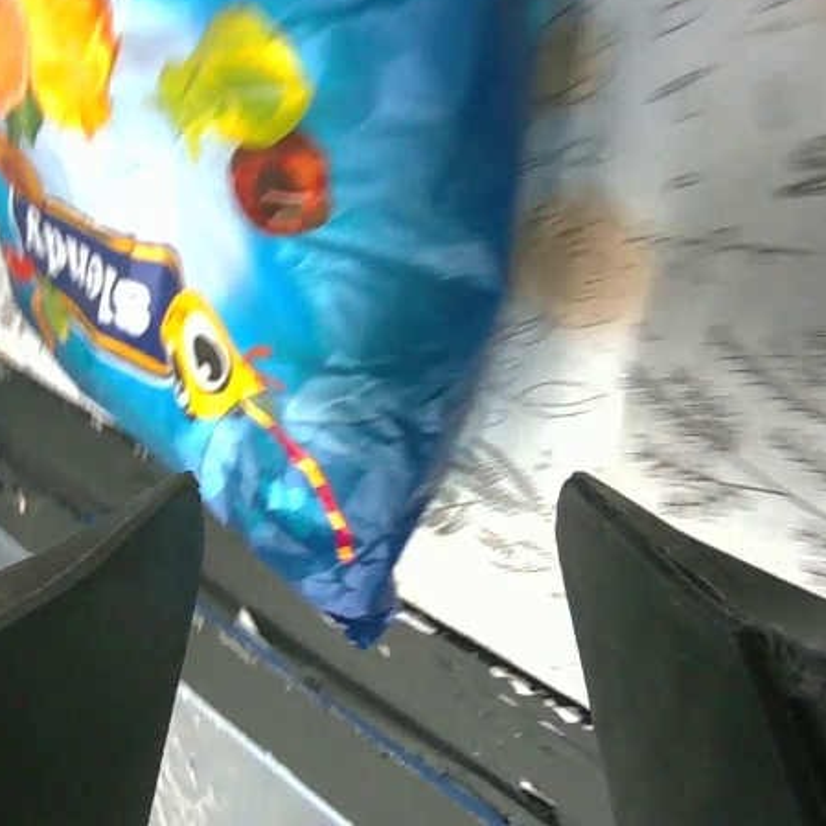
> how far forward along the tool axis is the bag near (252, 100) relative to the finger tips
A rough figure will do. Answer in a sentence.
That'd be 56 mm.
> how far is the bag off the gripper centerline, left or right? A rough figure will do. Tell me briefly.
Looks like 24 mm to the left.
